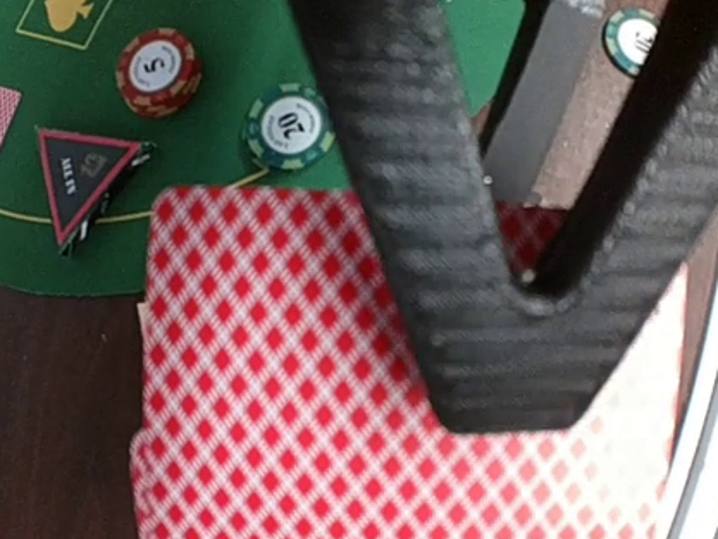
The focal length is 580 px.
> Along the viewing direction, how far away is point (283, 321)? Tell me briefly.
The scene depth at point (283, 321) is 63 mm.
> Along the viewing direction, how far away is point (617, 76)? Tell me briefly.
The scene depth at point (617, 76) is 256 mm.
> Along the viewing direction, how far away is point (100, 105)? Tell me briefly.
The scene depth at point (100, 105) is 266 mm.
